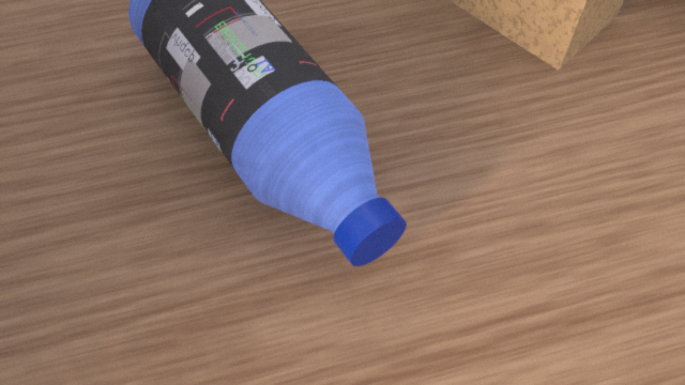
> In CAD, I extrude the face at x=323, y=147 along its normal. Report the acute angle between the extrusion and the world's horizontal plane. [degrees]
62
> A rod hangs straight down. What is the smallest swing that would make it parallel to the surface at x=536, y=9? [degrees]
0
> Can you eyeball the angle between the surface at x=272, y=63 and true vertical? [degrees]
84
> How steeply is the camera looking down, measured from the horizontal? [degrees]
58
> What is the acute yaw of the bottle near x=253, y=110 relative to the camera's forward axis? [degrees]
36
